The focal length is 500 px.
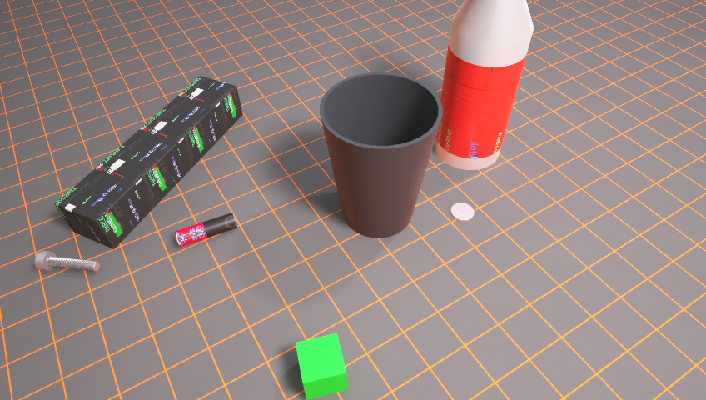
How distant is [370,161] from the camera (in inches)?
13.47

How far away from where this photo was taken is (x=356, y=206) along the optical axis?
0.394 metres

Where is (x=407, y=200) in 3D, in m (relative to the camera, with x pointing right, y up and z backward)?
(0.043, 0.000, -0.391)

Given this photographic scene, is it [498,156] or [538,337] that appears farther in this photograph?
[498,156]

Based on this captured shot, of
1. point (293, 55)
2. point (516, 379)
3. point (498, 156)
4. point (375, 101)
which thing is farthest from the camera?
point (293, 55)

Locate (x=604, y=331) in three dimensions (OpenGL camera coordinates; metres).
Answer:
(0.185, -0.096, -0.364)

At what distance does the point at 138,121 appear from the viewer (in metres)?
0.536

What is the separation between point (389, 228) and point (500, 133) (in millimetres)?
141

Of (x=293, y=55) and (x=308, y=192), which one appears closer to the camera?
(x=308, y=192)

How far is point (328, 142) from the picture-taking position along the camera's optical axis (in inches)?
14.16

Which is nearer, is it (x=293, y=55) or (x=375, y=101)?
(x=375, y=101)

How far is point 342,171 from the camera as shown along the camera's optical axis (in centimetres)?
36.9

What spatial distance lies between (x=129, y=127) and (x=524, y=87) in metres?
0.439

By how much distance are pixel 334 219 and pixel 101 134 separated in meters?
0.275

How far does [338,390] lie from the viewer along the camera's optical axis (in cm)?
33.5

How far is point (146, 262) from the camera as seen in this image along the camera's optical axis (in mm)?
411

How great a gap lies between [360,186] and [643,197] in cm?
27.2

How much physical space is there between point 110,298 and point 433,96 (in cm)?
29.5

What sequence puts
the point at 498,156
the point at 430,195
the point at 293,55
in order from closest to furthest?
the point at 430,195 → the point at 498,156 → the point at 293,55

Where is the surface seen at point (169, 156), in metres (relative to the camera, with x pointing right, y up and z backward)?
(-0.166, 0.040, -0.449)

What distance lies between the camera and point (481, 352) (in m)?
0.354

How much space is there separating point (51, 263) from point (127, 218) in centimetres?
6.7

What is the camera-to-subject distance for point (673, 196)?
1.481ft
